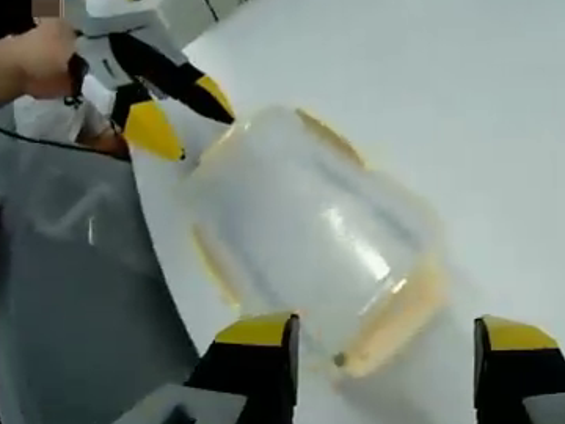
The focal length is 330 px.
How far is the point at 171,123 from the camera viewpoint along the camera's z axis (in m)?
0.468

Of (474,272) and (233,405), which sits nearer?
(233,405)

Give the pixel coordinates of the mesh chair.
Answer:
(83, 310)

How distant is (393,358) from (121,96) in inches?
9.85

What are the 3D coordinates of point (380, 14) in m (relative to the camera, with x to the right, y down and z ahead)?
(0.115, -0.257, 0.366)

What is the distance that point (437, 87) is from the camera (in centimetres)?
26.6

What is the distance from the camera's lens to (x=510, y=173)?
0.197 metres

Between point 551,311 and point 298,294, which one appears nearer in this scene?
point 551,311

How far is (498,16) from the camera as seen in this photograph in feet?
0.892

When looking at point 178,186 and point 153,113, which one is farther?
point 178,186

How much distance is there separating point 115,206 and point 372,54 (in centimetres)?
37.3

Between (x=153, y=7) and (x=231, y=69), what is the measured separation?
0.234 metres

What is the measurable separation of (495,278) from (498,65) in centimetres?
20.9

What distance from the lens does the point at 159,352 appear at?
0.279m

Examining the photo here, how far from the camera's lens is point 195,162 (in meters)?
0.384

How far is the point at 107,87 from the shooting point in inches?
8.04

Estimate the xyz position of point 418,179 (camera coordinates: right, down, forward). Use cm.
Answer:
(10.2, -2.4, 23.5)

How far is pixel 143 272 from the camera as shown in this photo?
0.353 meters
